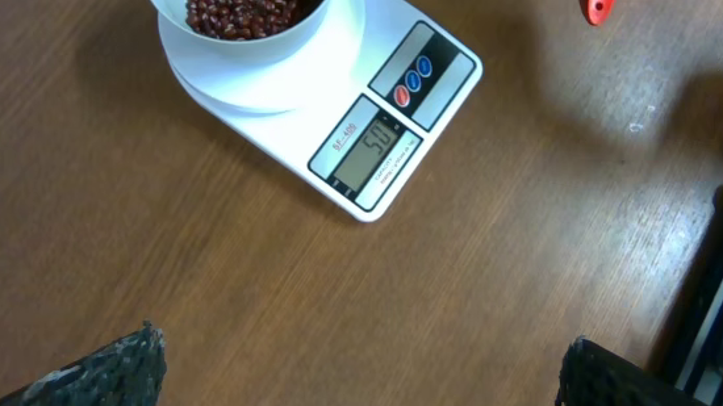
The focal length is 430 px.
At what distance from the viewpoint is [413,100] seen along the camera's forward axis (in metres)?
0.310

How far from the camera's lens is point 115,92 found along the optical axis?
0.327 meters

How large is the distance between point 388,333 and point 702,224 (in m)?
0.254

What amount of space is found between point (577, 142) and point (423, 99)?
126 millimetres

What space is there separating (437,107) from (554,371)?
20.5 cm

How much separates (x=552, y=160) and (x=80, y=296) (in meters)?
0.356

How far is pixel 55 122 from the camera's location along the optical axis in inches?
12.66

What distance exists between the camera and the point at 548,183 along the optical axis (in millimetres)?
319

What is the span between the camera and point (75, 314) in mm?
295

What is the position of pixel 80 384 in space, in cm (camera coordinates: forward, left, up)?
(7.0, 4.6, -3.0)

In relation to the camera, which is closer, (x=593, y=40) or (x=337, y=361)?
(x=337, y=361)

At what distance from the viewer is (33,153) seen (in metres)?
0.317

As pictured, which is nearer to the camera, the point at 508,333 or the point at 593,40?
the point at 508,333

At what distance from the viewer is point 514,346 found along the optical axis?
11.68 inches

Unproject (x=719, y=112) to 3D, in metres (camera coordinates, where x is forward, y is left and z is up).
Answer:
(0.334, -0.288, 0.073)

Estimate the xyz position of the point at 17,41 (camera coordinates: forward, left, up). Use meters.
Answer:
(0.334, 0.265, 0.125)

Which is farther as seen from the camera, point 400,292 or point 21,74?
point 21,74

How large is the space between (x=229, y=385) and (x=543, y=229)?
0.249 meters

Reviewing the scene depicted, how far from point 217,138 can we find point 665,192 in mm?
344

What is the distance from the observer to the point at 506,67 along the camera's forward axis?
1.104ft

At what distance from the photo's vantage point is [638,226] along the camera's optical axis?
31.5cm
